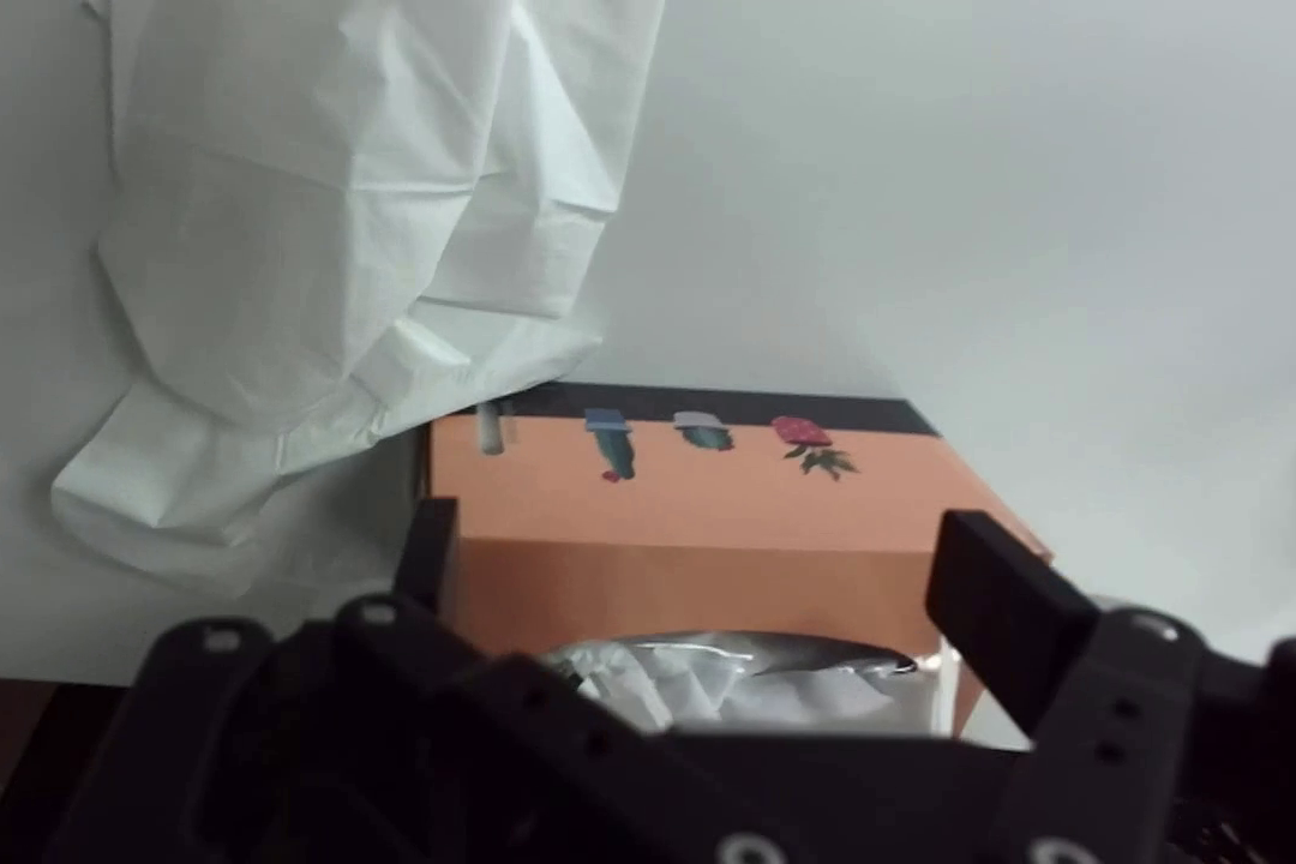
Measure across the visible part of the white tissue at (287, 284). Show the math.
Actual span ≈ 19.0 cm
Endpoints: (109, 270), (569, 307)
Span in pixels = sqrt((569 - 109)^2 + (307 - 270)^2) = 461 px
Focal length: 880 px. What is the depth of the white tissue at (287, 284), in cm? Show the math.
Distance from the camera = focal length * actual span / span in pixels = 880 * 19.0 / 461 = 36.3 cm
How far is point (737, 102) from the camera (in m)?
0.348
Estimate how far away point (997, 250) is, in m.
0.395
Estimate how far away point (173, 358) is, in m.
0.380
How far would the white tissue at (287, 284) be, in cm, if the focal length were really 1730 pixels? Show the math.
Distance from the camera = focal length * actual span / span in pixels = 1730 * 19.0 / 461 = 71.3 cm
